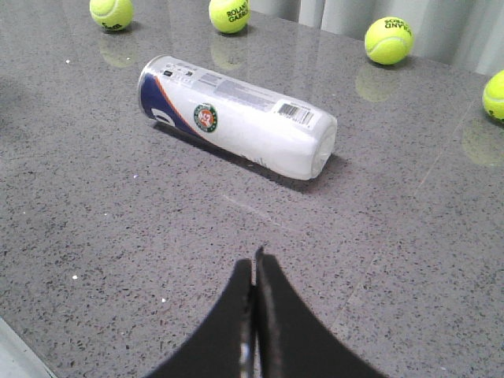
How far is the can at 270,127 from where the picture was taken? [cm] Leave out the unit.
35.4
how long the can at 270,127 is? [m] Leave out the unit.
0.216
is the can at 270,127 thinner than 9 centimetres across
yes
